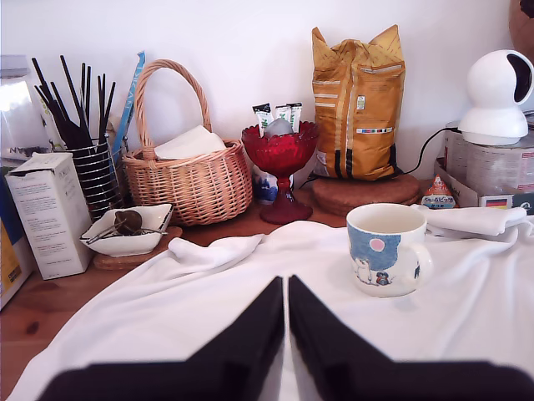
the cup measured width: 0.071 m
proximity winner the cork coaster at pixel column 338, row 196 vs the white cloth at pixel column 471, row 313: the white cloth
object length the cup: 0.107 m
the cup observed depth: 0.375 m
